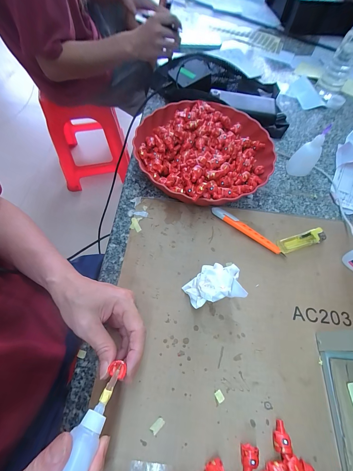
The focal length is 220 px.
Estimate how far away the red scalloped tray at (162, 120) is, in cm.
39.5
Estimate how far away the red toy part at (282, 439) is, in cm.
22.9
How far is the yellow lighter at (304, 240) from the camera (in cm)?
34.3
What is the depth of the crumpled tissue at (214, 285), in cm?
27.6
